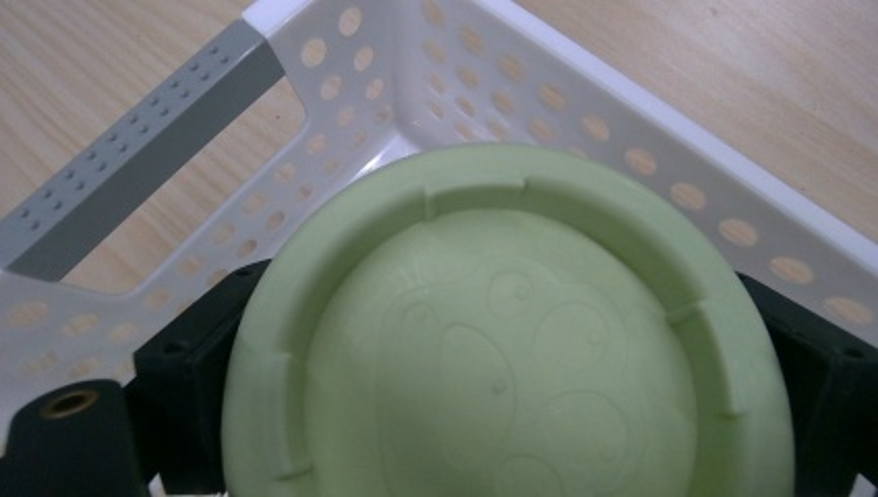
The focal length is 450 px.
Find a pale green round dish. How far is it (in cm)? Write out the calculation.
Pixel: (504, 344)
Edge pixels: (245, 320), (758, 320)
Size in the image = 758 − 245 = 513 px
Real size ≈ 7.7 cm
Distance from the camera = focal length × real size ÷ size in the image = 450 × 7.7 ÷ 513 = 6.8 cm
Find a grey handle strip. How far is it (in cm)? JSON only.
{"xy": [52, 228], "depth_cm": 10.1}
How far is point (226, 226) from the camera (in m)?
0.14
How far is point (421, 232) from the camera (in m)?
0.08
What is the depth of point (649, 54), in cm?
19.4
